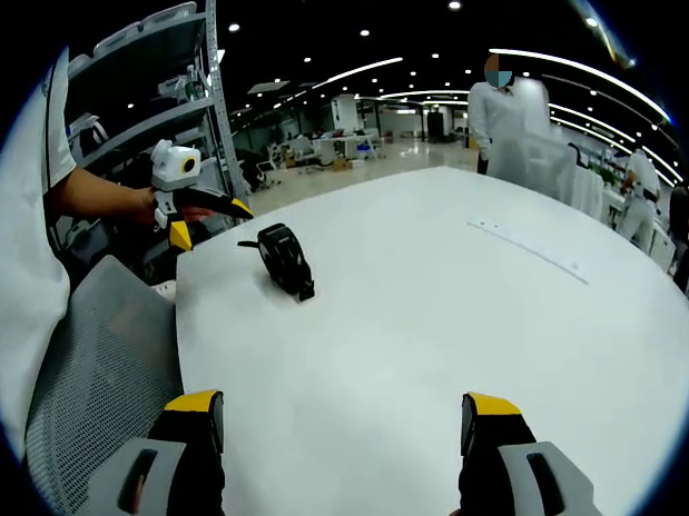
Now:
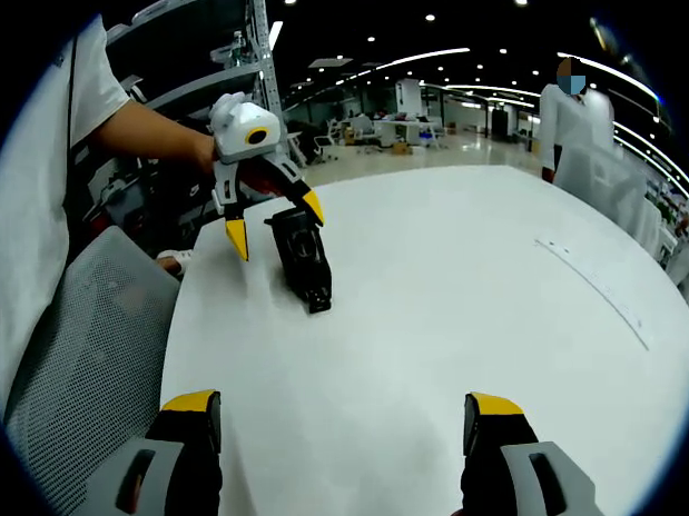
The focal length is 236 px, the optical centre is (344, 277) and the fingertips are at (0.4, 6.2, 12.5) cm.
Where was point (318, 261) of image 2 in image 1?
[299, 263]
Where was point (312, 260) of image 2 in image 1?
[295, 262]
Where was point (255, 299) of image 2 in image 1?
[250, 301]
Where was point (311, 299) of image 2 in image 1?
[298, 291]
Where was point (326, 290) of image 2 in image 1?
[308, 283]
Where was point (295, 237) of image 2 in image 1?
[282, 243]
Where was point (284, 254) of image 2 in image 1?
[270, 259]
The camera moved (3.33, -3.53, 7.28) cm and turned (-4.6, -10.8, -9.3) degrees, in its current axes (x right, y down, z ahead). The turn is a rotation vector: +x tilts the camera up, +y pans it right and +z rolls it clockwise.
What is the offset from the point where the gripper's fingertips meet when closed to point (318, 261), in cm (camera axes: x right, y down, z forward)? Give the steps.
In image 1: (299, 263)
Lens distortion: small
With the camera's turn undone = (299, 263) rotated by (4.6, 10.8, 9.3) degrees = (348, 241)
Disparity in x = 348 - 318 = 30 px
Pixels from centre = 348 - 344 = 4 px
Depth = (focal length * move right - pixels from centre * move ahead) / disparity = (236 * 3.33 - 4 * 7.28) / 30 = (785.88 - 29.12) / 30 = 756.76 / 30 = 25.2 cm
Right of the camera = (x - centre x) * depth / focal length = (318 - 344) * 25.2 / 236 = -2.8 cm
Down from the camera = (y - centre y) * depth / focal length = (261 - 277) * 25.2 / 236 = -1.7 cm
From the fingertips = (right, down, depth) - fingertips = (-2.8, -1.7, 25.2) - (0.4, 6.2, 12.5) = (-3.2, -7.9, 12.7) cm
Would closing now pinch that exact spot? no
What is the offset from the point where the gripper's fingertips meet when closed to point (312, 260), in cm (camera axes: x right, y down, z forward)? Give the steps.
In image 1: (295, 262)
Lens distortion: small
With the camera's turn undone = (295, 262) rotated by (4.6, 10.8, 9.3) degrees = (344, 239)
Disparity in x = 344 - 312 = 32 px
Pixels from centre = 344 - 344 = 0 px
Depth = (focal length * move right - pixels from centre * move ahead) / disparity = (236 * 3.33 - 0 * 7.28) / 32 = (785.88 - 0) / 32 = 785.88 / 32 = 24.6 cm
Right of the camera = (x - centre x) * depth / focal length = (312 - 344) * 24.6 / 236 = -3.3 cm
Down from the camera = (y - centre y) * depth / focal length = (260 - 277) * 24.6 / 236 = -1.8 cm
From the fingertips = (right, down, depth) - fingertips = (-3.3, -1.8, 24.6) - (0.4, 6.2, 12.5) = (-3.7, -8.0, 12.1) cm
Would closing now pinch that exact spot? no
